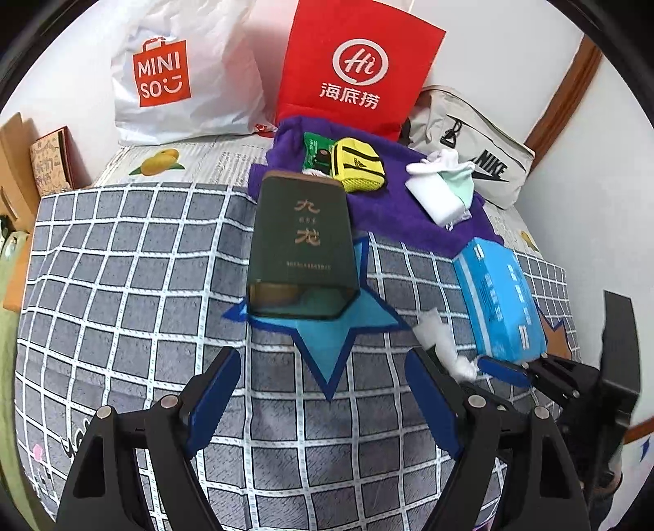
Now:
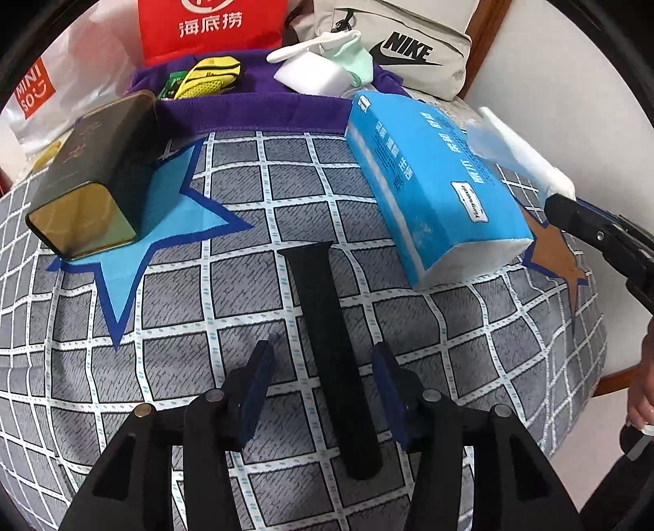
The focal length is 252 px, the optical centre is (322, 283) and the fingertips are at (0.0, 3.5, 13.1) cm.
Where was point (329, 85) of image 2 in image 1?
[450, 215]
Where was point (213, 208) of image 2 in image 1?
[388, 309]
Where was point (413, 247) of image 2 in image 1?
[491, 354]
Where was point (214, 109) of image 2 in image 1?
[384, 220]
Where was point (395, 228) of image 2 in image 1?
[480, 339]
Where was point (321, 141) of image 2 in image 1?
[440, 262]
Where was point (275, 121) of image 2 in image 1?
[418, 241]
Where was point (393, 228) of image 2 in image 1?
[479, 339]
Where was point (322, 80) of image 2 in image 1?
[447, 211]
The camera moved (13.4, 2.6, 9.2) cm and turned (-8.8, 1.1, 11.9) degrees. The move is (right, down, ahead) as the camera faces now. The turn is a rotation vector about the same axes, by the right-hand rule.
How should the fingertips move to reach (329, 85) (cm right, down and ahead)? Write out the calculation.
Match in image 1: (450, 215)
Lens distortion: too large to triangulate
Depth ≈ 19.1 cm
Right of the camera ≈ 0.6 cm
Down from the camera ≈ -19.6 cm
From the fingertips = (right, down, depth) − fingertips = (0.6, -19.6, 19.1) − (0.0, 3.5, 13.1) = (0.6, -23.1, 6.0) cm
Between the fingers? no
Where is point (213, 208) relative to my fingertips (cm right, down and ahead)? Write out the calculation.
Match in image 1: (388, 309)
Lens distortion: too large to triangulate
Depth ≈ 15.1 cm
Right of the camera ≈ -7.3 cm
Down from the camera ≈ -5.0 cm
From the fingertips = (right, down, depth) − fingertips = (-7.3, -5.0, 15.1) − (0.0, 3.5, 13.1) = (-7.3, -8.5, 2.0) cm
Between the fingers? no
